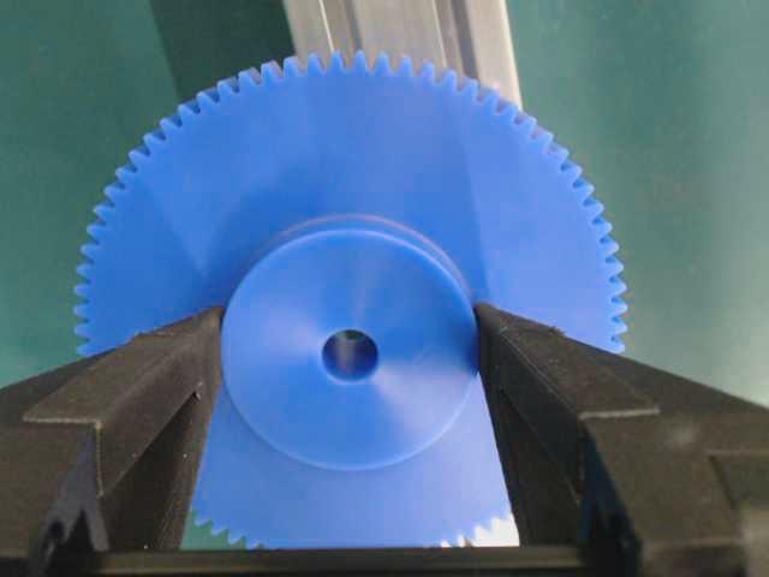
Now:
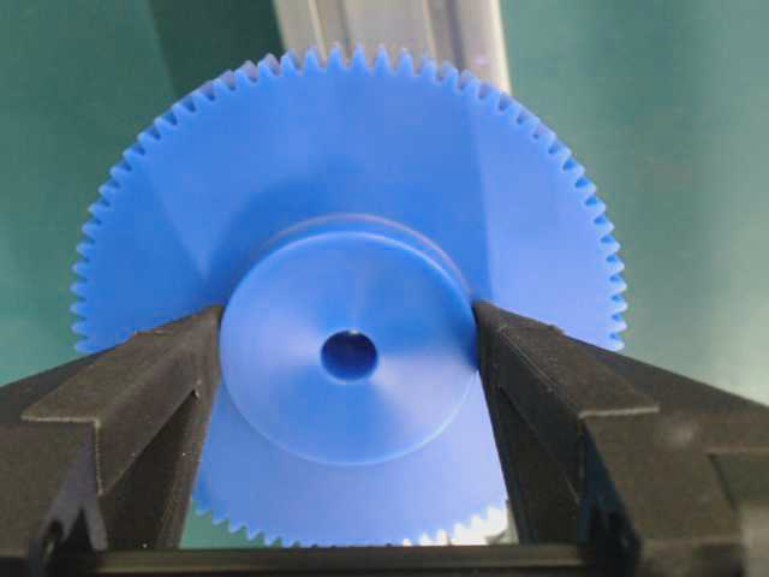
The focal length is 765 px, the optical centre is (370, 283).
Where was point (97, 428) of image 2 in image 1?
on the gripper
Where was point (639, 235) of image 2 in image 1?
[718, 256]
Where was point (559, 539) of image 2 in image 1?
on the gripper
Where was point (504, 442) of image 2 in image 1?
on the gripper
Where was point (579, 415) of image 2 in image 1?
on the gripper
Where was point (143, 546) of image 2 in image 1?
on the gripper
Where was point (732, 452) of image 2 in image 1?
on the gripper
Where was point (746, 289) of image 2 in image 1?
out of view
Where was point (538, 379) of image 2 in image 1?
on the gripper
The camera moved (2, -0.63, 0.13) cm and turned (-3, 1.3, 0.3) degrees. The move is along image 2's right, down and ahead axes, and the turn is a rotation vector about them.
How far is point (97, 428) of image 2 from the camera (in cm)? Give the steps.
Match in image 1: it moves with the camera, so can't triangulate
Depth: about 9.7 cm
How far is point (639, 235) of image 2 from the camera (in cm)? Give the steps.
Match in image 1: (718, 256)
Lens distortion: small
Corrected for the turn = (718, 256) rotated by (3, -1.3, -0.3) degrees = (698, 214)
Disparity in x = 698 - 639 = 59 px
Pixels from centre = 698 - 370 = 328 px
Depth = (focal length * move right - pixels from centre * move ahead) / disparity = (765 * 2 - 328 * 0.13) / 59 = (1530 - 42.64) / 59 = 1487.36 / 59 = 25.2 cm
